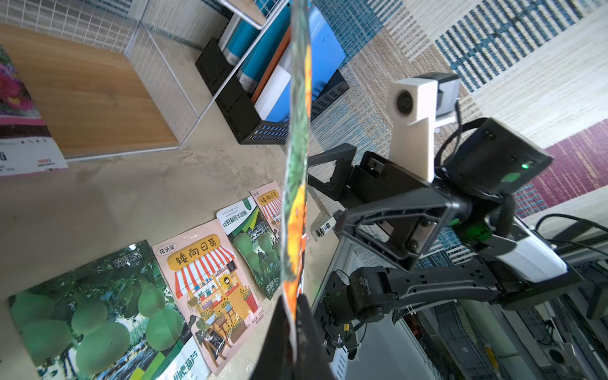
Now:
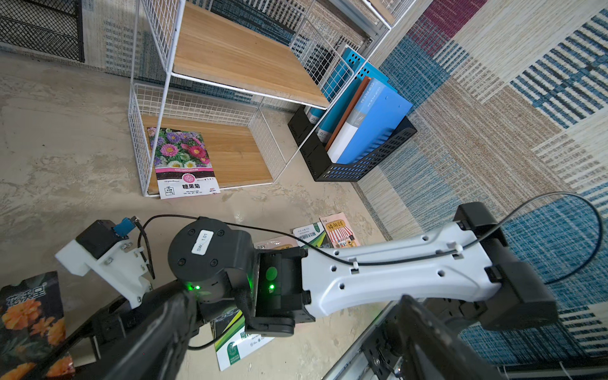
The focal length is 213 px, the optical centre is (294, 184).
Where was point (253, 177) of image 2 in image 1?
[142, 138]
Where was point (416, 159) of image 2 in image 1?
[347, 118]
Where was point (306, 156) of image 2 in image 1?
[225, 110]
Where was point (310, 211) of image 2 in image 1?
[237, 183]
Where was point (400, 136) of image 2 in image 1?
[334, 92]
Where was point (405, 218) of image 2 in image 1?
hidden
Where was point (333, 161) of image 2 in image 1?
[263, 117]
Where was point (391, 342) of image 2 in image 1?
[334, 314]
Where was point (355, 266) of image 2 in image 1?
moved
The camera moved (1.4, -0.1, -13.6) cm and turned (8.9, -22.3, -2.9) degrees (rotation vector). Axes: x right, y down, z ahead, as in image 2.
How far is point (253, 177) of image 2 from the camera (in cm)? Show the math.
In image 1: (142, 138)
Lens distortion: small
Corrected for the turn = (142, 138) rotated by (-8.9, 22.3, 2.9) degrees = (247, 172)
Parallax in x = 247 - 253 = -6 px, too small to triangulate
Depth: about 54.7 cm
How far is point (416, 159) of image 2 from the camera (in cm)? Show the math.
In image 1: (347, 118)
Lens distortion: small
Corrected for the turn = (347, 118) rotated by (-8.9, 22.3, 2.9) degrees = (449, 149)
Parallax in x = 449 - 416 = 33 px
Pixels from centre = 449 - 294 = 155 px
Depth = (focal length * move right - pixels from centre * move ahead) / parallax = (213 * 1.4 - 155 * (-13.6)) / 33 = (298.2 - (-2108)) / 33 = 2406.2 / 33 = 72.9 cm
